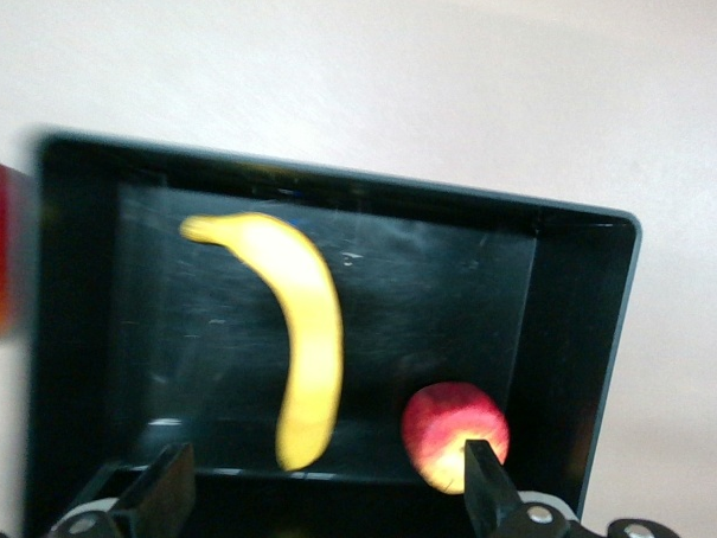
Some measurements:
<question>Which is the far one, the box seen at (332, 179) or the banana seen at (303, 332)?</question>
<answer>the banana</answer>
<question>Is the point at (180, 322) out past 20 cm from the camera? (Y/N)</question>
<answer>Y</answer>
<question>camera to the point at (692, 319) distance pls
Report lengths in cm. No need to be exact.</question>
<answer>approximately 38 cm</answer>
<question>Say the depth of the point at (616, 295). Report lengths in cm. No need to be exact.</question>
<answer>approximately 27 cm</answer>
